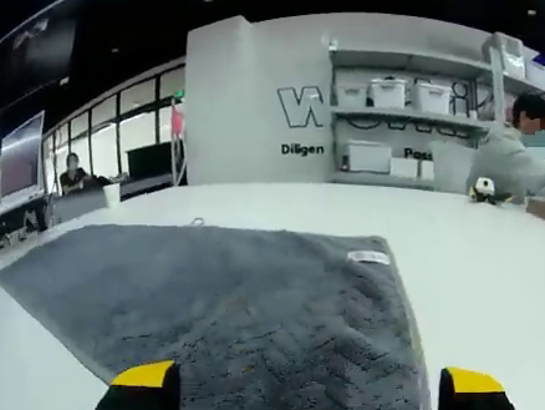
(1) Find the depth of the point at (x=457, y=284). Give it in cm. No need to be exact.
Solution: 23 centimetres.
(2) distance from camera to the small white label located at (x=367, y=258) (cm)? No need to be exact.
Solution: 30 centimetres.
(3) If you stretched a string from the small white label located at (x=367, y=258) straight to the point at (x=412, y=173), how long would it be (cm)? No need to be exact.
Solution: 211 centimetres.
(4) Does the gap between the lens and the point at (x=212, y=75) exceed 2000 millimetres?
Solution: Yes.
